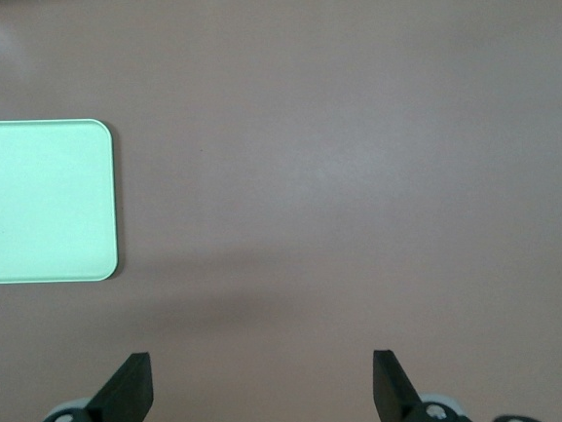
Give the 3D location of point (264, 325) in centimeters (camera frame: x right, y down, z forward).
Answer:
(-2.8, 19.2, 63.1)

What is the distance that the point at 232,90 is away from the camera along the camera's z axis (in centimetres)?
62.3

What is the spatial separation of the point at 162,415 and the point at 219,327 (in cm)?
18.3

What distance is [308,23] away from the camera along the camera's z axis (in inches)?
24.41

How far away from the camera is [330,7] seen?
619mm

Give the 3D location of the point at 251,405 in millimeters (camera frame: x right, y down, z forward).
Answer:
(-50, 333, 634)

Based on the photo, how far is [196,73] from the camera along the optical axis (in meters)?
0.62

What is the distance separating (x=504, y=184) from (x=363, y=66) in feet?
1.00

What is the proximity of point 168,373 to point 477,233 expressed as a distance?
575 mm

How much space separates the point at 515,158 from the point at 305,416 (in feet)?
1.85

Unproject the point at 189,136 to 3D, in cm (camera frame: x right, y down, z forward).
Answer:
(-15.1, -12.2, 62.6)

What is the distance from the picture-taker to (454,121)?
2.038 feet

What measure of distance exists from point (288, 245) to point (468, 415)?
0.43m

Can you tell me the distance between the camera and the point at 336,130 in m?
0.62

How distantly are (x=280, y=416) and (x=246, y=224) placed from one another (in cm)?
33.4

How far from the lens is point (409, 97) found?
0.62 metres

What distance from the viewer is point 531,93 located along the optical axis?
24.36 inches

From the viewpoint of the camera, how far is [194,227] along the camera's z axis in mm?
629
